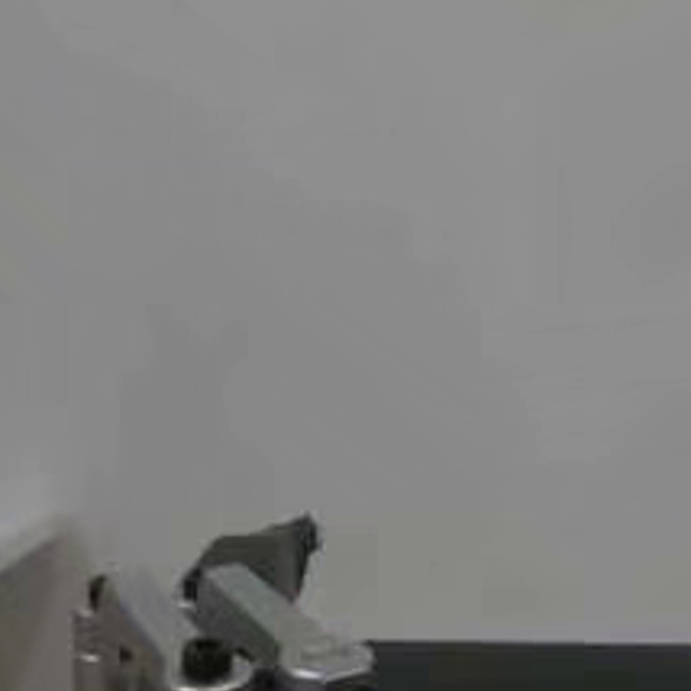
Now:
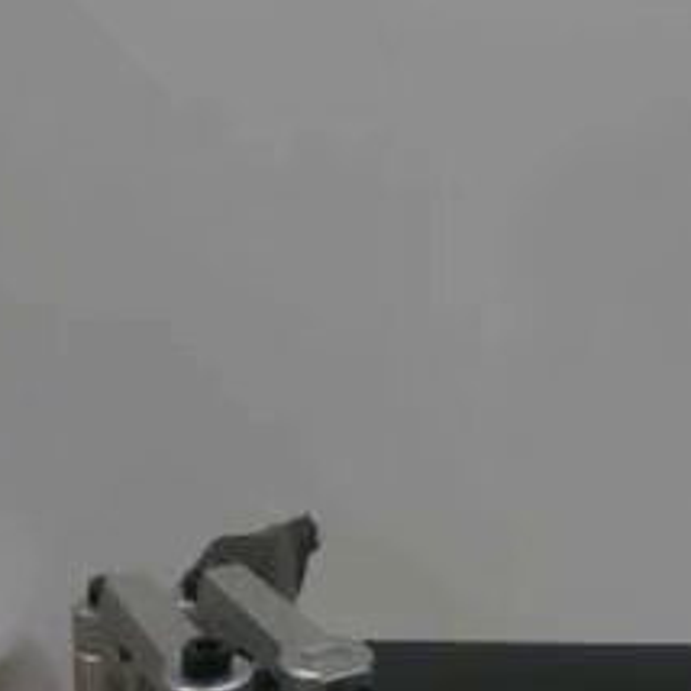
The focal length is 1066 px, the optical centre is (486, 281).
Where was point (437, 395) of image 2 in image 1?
[461, 291]
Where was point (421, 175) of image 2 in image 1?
[444, 74]
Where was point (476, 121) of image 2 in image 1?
[498, 19]
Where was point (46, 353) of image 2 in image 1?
[81, 251]
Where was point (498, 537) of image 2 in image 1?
[521, 429]
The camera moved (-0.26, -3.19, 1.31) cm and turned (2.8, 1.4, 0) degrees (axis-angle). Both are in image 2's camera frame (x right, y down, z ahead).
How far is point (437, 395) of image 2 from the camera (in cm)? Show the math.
Same point in image 1: (461, 291)
Lens distortion: small
With the camera's turn undone = (461, 291) rotated by (-2.8, -1.4, 0) degrees = (435, 343)
Parallax in y = 343 − 395 = -52 px
Pixels from centre = 343 − 281 = 62 px
Depth = (focal length × move down − pixels from centre × move ahead) ÷ parallax = (1066 × (-3.19) − 62 × 1.31) ÷ (-52) = (-3400.54 − 81.22) ÷ (-52) = -3481.76 ÷ (-52) = 67.0 cm
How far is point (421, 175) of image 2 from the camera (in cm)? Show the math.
Same point in image 1: (444, 74)
Lens distortion: small
With the camera's turn undone = (444, 74) rotated by (-2.8, -1.4, 0) degrees = (418, 127)
Parallax in y = 127 − 175 = -48 px
Pixels from centre = 127 − 281 = -154 px
Depth = (focal length × move down − pixels from centre × move ahead) ÷ parallax = (1066 × (-3.19) − (-154) × 1.31) ÷ (-48) = (-3400.54 − (-201.74)) ÷ (-48) = -3198.8 ÷ (-48) = 66.6 cm
